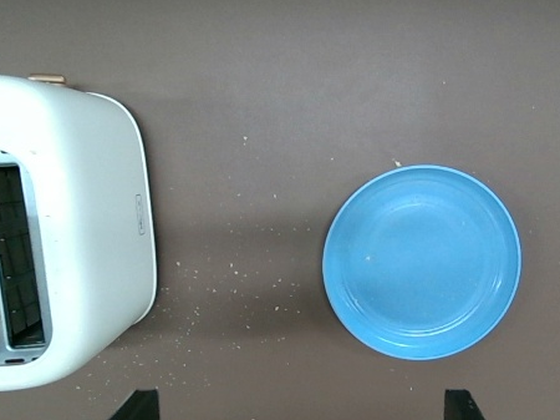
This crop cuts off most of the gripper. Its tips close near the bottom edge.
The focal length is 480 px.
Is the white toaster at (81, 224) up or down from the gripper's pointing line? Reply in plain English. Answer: The gripper should go up.
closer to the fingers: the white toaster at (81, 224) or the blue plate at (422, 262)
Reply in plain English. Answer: closer: the white toaster
